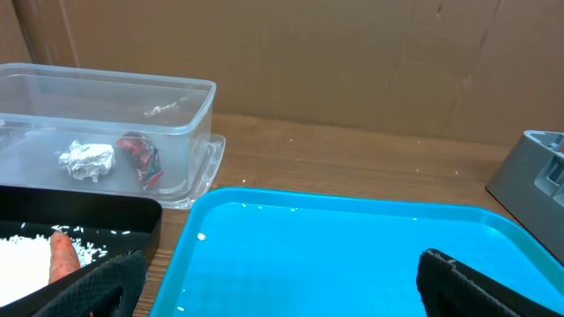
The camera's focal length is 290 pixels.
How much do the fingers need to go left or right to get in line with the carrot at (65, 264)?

18.1 cm to the left

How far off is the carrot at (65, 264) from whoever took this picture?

23.7 cm

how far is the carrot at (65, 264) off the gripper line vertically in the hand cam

11.2 cm down

